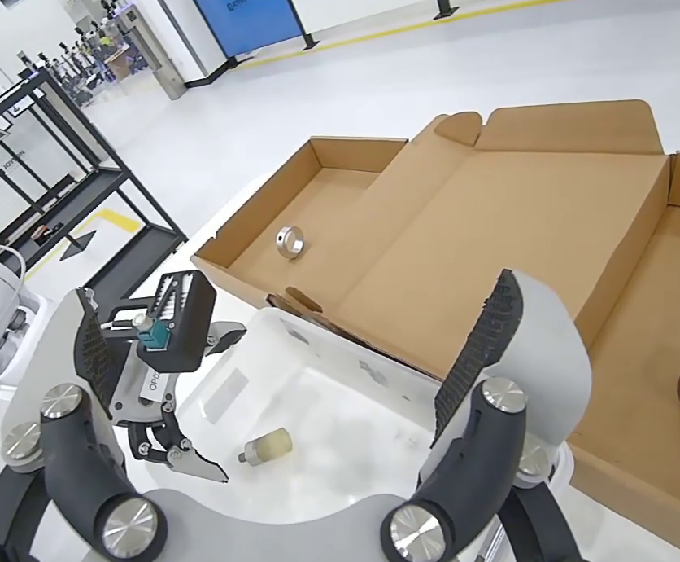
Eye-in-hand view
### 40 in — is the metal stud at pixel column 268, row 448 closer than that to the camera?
yes

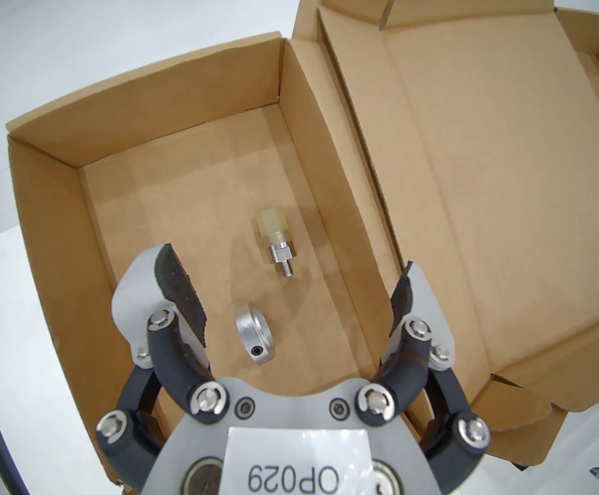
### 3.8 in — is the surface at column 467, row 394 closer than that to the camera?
no

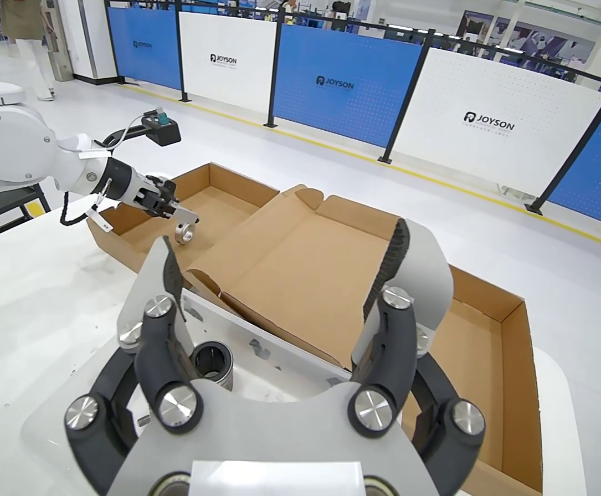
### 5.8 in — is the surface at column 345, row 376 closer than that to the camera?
no

